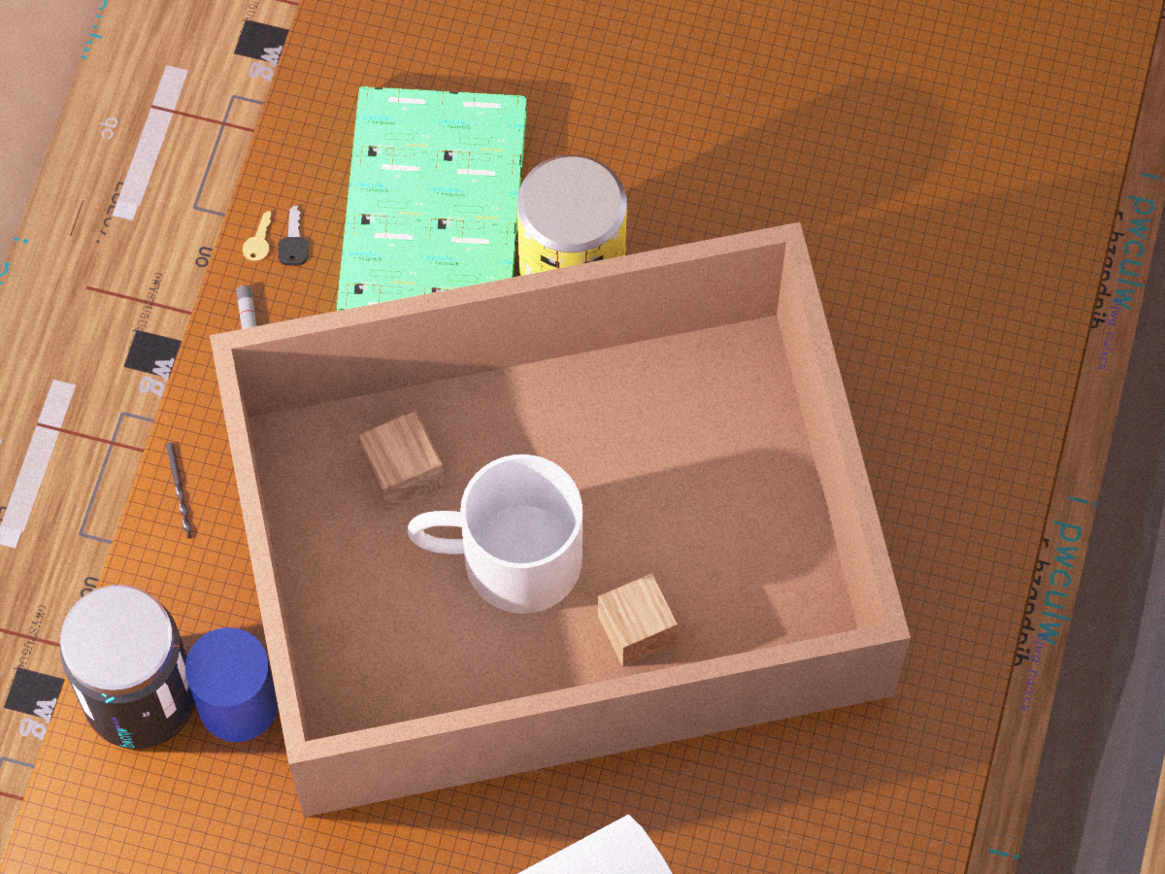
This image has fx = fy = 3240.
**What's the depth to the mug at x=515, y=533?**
220 centimetres

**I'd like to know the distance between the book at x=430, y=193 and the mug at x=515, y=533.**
26 centimetres

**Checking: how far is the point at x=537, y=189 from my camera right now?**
219 centimetres

